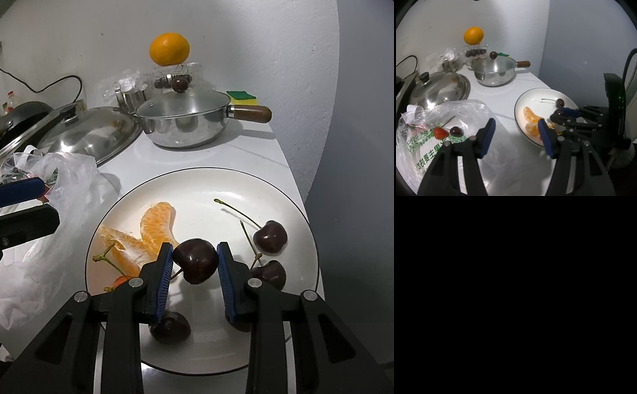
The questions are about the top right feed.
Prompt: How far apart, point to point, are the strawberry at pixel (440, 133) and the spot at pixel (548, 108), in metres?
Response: 0.289 metres

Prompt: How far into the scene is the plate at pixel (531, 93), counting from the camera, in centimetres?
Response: Somewhere near 26.0 centimetres.

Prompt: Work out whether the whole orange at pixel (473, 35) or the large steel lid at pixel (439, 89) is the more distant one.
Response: My answer is the whole orange.

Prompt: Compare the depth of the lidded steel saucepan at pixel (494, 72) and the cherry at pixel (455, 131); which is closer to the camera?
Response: The cherry, I think.

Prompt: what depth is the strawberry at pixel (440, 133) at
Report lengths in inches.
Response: About 5.8 inches from the camera.

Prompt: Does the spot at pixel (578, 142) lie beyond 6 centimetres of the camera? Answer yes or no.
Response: Yes

